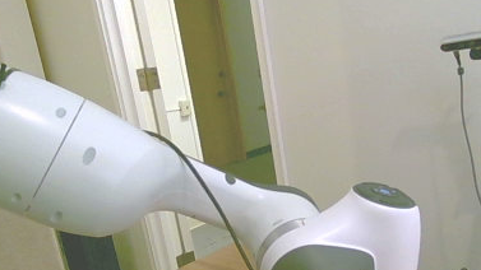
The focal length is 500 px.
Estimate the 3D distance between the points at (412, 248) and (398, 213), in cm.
4.5
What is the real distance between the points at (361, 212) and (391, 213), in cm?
2.9
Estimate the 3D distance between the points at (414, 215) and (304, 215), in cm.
11.4
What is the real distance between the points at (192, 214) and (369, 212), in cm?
19.3
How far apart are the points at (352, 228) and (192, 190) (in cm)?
17.4
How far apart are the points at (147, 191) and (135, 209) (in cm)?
1.8
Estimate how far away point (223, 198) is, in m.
0.553
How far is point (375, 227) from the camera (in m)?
0.500
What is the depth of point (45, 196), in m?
0.374
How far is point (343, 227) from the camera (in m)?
0.498
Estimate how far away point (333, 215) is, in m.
0.506
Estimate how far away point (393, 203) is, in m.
0.502
